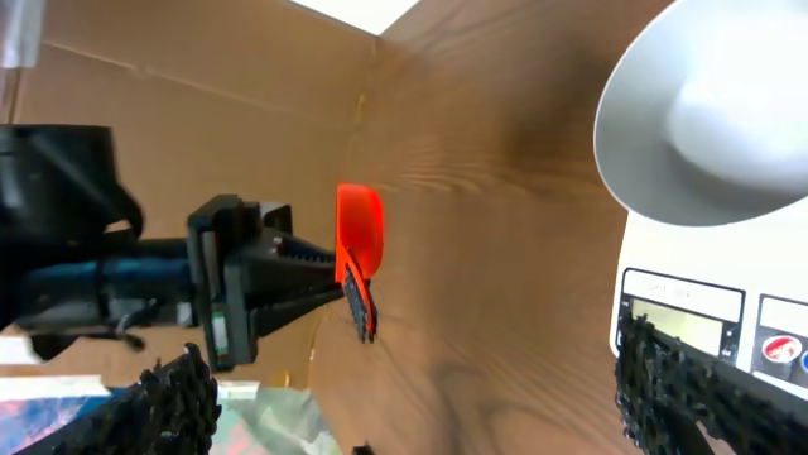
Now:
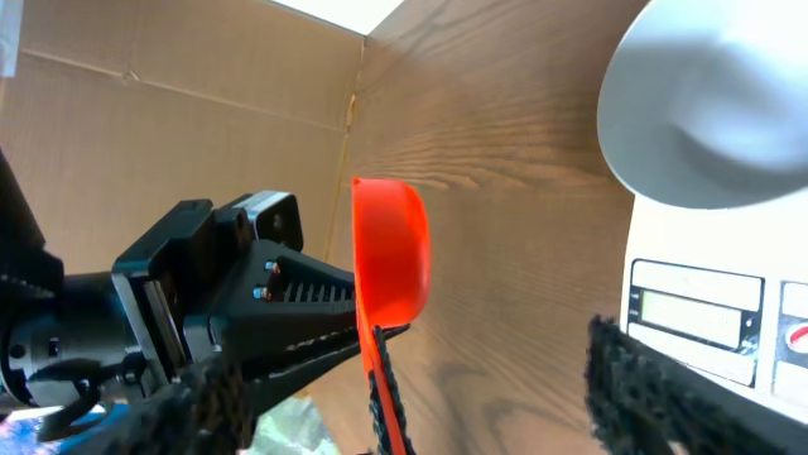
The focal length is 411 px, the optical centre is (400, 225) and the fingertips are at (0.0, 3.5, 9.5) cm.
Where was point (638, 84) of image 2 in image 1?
[632, 104]
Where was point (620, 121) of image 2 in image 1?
[617, 136]
